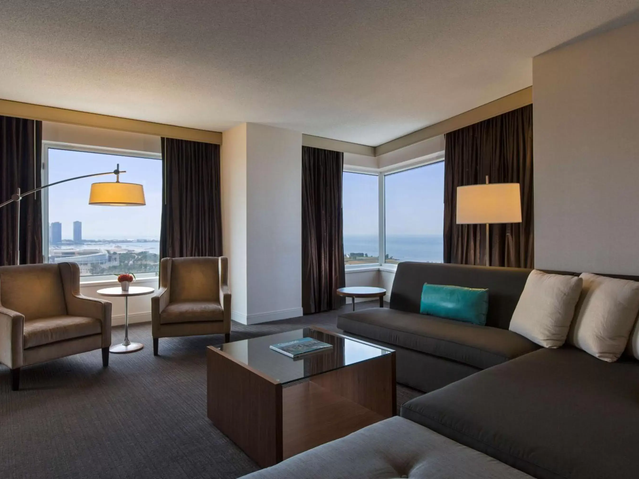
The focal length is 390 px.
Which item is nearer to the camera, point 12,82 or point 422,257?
point 12,82

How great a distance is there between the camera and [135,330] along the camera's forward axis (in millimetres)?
4625

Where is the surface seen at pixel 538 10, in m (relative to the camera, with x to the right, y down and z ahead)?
(1.39, -1.46, 2.50)

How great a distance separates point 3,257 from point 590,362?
511 centimetres

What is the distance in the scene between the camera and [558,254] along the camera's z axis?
302cm

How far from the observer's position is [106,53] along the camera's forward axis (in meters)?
3.01

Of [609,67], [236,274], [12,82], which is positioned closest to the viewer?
[609,67]

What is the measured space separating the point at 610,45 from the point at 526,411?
265cm

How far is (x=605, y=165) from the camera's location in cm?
275

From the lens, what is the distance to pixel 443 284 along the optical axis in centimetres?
336

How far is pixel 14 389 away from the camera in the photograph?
9.35 ft

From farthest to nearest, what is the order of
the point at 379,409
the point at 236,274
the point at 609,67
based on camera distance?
the point at 236,274
the point at 609,67
the point at 379,409

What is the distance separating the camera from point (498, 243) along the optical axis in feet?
13.9

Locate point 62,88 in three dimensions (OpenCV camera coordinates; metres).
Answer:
(-2.42, -1.43, 3.71)

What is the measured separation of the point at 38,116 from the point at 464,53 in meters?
4.28

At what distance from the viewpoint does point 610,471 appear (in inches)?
44.8

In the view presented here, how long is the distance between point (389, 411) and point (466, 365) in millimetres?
599

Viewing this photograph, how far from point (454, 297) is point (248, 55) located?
2489 millimetres

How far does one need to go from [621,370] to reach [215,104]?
405 centimetres

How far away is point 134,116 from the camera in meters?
4.62

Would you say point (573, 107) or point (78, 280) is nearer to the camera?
point (573, 107)

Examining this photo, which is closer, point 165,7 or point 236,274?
point 165,7

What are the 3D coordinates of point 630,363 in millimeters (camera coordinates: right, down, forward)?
(1594, 637, 2011)
